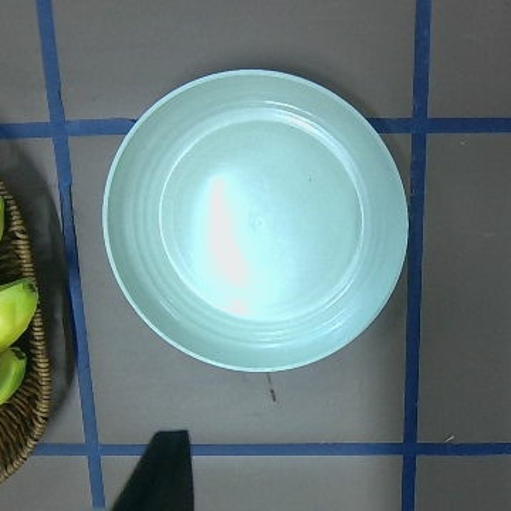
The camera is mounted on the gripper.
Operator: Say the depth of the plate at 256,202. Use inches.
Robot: Approx. 17.6 in.
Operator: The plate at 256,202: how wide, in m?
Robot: Approx. 0.197 m.
